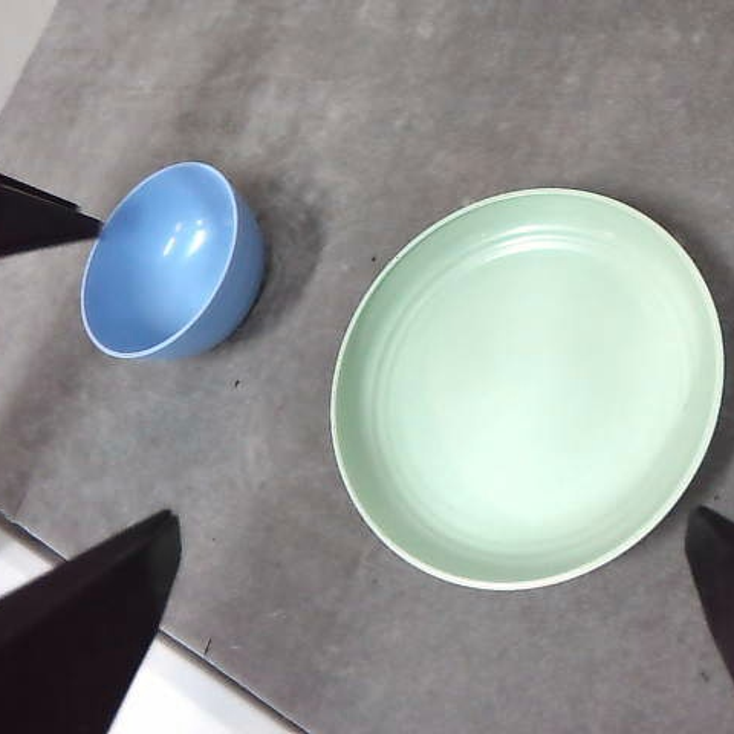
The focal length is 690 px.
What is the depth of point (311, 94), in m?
0.50
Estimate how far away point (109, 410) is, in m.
0.50
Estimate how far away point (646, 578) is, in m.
0.30
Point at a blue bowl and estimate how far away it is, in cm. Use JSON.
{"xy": [173, 271], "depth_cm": 49.8}
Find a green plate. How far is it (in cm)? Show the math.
Position in the image: (528, 383)
Edges: (527, 191), (527, 586)
Size in pixels = 586 - 191 = 395 px
True size ≈ 19.4 cm
Depth = focal length * true size / size in pixels = 690 * 19.4 / 395 = 33.9 cm
